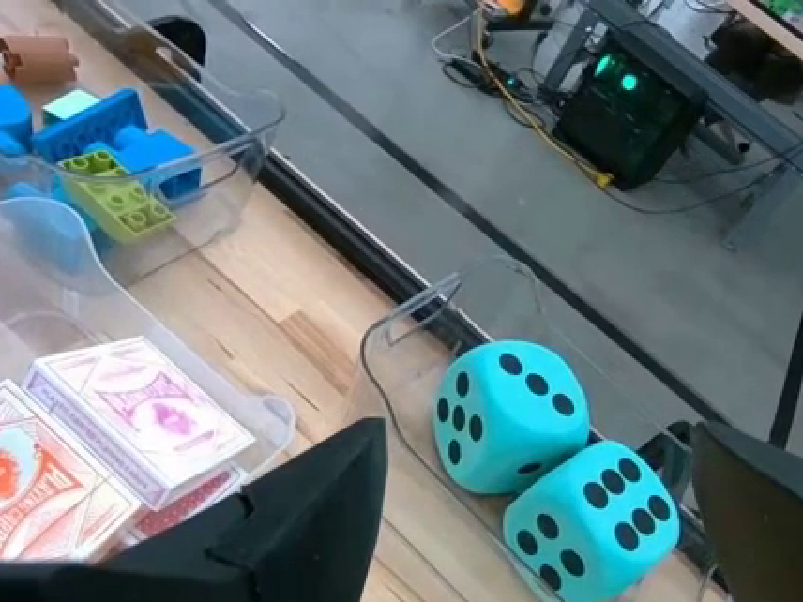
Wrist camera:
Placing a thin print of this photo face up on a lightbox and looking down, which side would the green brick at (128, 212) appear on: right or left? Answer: left
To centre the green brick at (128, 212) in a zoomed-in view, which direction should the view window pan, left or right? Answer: left
